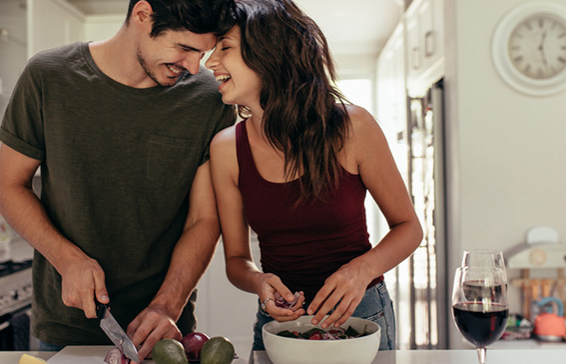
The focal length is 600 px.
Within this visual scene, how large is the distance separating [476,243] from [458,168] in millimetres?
372

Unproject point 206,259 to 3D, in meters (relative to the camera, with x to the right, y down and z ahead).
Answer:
(-0.19, 0.19, 1.47)

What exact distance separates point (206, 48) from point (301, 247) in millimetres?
513

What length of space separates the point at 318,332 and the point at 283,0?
0.77 meters

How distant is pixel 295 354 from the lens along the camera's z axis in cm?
104

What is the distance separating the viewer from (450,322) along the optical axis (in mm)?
3085

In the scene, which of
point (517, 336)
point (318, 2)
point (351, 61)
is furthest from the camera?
point (351, 61)

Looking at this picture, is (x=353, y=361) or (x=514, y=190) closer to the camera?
(x=353, y=361)

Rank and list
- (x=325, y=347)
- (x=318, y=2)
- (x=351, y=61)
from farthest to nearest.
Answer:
(x=351, y=61), (x=318, y=2), (x=325, y=347)

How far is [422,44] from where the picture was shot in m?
3.86

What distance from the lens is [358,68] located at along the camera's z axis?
6.57 m

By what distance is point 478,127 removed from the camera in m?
2.93

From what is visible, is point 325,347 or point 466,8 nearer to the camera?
point 325,347

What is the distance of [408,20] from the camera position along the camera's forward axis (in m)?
4.34

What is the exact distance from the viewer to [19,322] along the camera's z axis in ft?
9.15

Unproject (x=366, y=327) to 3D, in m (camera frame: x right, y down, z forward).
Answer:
(0.16, 0.28, 1.15)

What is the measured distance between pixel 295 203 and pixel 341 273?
27 centimetres

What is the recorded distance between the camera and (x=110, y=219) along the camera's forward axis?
1468 mm

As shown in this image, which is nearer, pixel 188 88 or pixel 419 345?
pixel 188 88

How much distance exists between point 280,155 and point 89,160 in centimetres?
46

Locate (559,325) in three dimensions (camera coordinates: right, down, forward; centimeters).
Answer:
(125, 65, 273)

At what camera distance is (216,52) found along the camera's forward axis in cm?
140

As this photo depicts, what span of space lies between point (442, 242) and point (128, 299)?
2.01m
